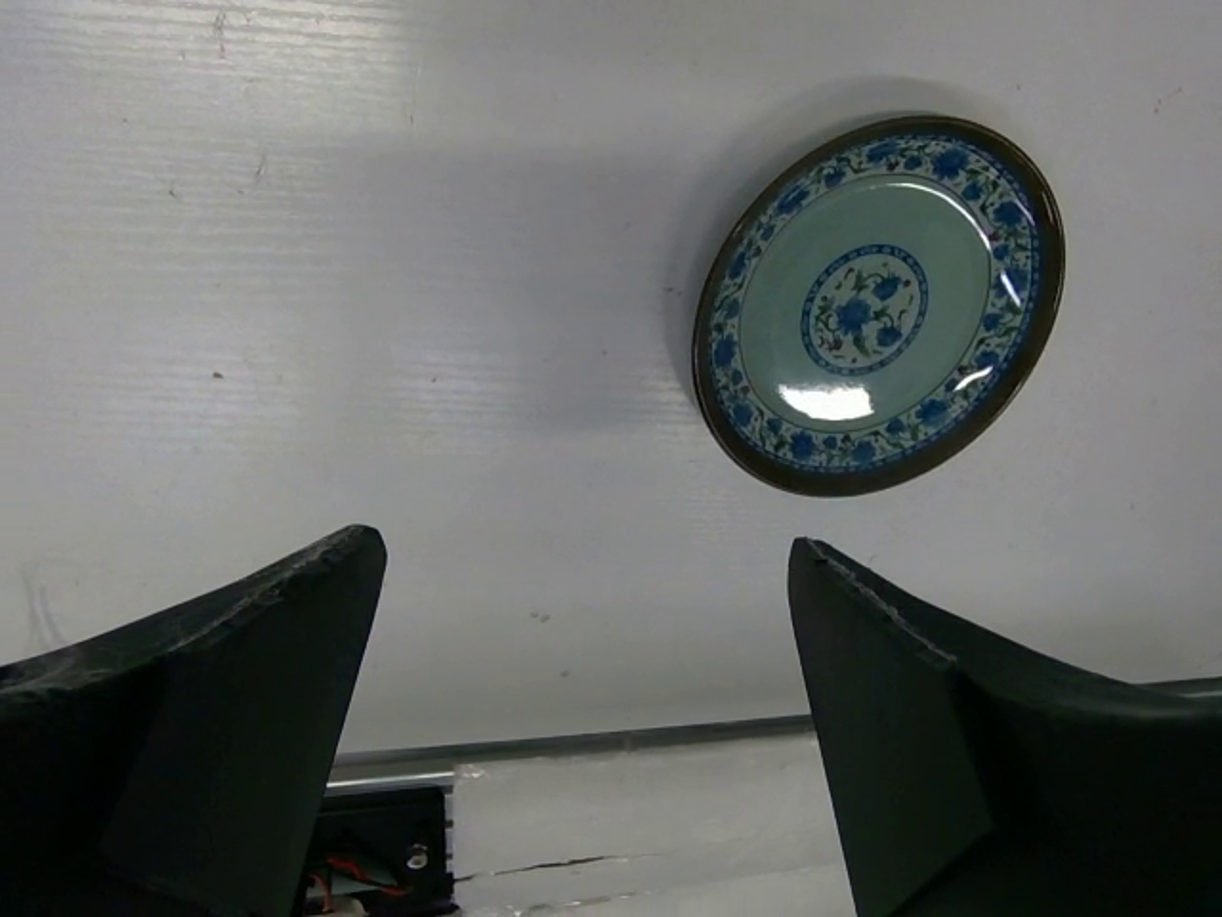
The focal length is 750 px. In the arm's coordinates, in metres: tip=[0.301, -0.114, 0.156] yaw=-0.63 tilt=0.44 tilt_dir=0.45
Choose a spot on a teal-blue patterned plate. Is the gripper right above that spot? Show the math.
Teal-blue patterned plate: at (881, 300)
Spot straight below the gripper: (510, 327)
Error right in the picture ≈ 0.143 m
Error up in the picture ≈ 0.004 m
Picture right, in the arm's axes = (cos(yaw), sin(yaw)) = (cos(-0.63), sin(-0.63)) = (0.808, -0.589)
Picture up, in the arm's axes = (-sin(yaw), cos(yaw)) = (0.589, 0.808)
Move = error right × picture right + error up × picture up = 0.143 × (0.808, -0.589) + 0.004 × (0.589, 0.808) = (0.118, -0.081) m
Target = tip + move = (0.301, -0.114) + (0.118, -0.081) = (0.419, -0.195) m
Distance to move = √(0.118² + (-0.081)²) = 0.143 m
Lined up (within 0.02 m)? 0.143 ≥ 0.02, so no
